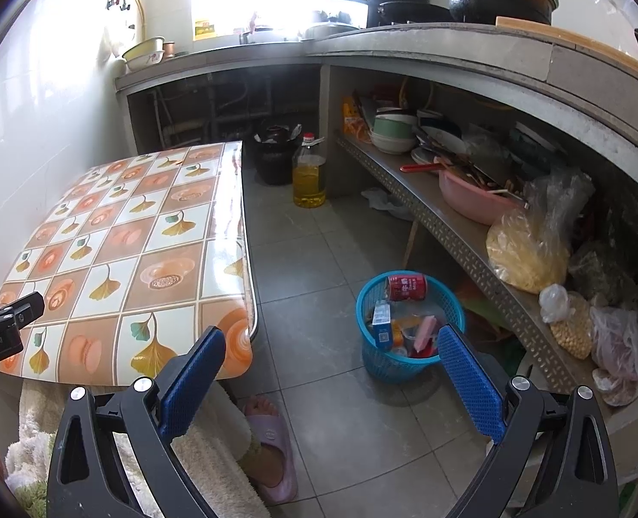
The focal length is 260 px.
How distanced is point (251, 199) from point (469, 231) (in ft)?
3.490

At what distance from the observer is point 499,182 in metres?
0.483

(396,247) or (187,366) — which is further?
(396,247)

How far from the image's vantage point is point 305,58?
3.222 ft

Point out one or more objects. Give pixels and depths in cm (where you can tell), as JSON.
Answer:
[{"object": "red can", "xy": [406, 287], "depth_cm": 55.9}, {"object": "pink slipper", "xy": [270, 428], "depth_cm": 46.8}, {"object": "blue mesh bin", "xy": [405, 363]}, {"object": "oil bottle", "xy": [310, 172], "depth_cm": 113.9}, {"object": "pink wrapper", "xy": [425, 333], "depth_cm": 53.0}, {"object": "pink basin", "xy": [472, 198], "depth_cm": 49.2}]

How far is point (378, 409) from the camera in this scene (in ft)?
1.885

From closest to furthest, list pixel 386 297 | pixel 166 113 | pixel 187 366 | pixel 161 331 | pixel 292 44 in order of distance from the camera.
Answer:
pixel 187 366 < pixel 161 331 < pixel 386 297 < pixel 292 44 < pixel 166 113

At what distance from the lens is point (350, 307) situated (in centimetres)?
81.3

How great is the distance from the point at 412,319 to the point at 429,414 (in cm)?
27.4

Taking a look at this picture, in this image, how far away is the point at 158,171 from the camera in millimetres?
490

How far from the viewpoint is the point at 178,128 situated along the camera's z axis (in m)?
1.354

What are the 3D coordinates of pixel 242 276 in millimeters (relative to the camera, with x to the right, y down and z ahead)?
(-76, 18, 255)

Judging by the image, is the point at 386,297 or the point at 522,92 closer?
the point at 522,92

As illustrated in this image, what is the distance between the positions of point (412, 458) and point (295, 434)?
0.954 ft

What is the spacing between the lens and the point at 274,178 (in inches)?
53.25

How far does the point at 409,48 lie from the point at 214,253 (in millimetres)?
488

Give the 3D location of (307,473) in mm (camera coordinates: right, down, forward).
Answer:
(-35, 492, 456)

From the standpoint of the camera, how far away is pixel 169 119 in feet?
4.243
